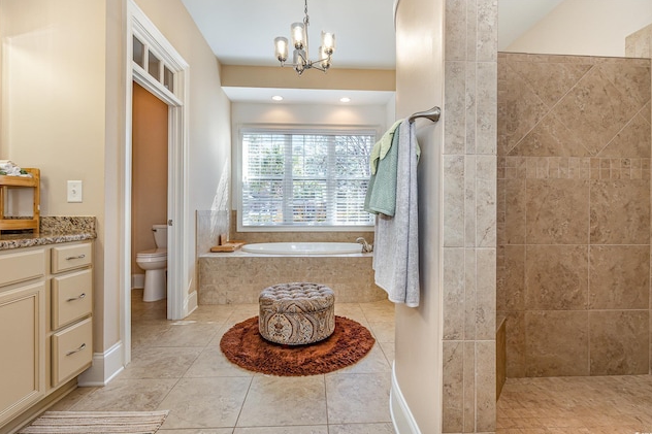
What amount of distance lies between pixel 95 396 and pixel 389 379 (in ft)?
5.39

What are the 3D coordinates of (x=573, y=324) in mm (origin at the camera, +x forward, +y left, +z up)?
(1781, -1484, -644)

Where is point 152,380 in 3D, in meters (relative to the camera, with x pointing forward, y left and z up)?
(1.76, 1.03, -0.97)

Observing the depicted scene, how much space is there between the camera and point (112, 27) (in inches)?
69.0

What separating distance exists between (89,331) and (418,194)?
1902 millimetres

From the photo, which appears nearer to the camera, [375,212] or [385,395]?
[375,212]

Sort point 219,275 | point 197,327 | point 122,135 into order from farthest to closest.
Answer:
point 219,275 > point 197,327 > point 122,135

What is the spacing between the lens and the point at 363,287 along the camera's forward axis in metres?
3.24

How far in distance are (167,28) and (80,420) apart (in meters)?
2.71

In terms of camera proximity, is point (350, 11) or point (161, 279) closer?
point (350, 11)

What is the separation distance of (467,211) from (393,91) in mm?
3471

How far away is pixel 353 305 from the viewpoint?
3.14 meters

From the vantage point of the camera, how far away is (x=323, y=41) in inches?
95.9

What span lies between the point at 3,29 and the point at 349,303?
3268 mm

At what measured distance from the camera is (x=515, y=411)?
1.46 metres

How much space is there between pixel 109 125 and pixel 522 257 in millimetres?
2559

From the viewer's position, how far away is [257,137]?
446cm

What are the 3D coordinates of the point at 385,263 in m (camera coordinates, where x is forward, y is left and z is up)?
(1.31, -0.26, -0.21)

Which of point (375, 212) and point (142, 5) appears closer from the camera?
point (375, 212)

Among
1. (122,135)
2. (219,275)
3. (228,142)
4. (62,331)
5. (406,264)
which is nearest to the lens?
(406,264)

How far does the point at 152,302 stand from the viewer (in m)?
3.28

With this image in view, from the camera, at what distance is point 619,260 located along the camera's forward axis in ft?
5.84

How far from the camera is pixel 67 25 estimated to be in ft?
5.54
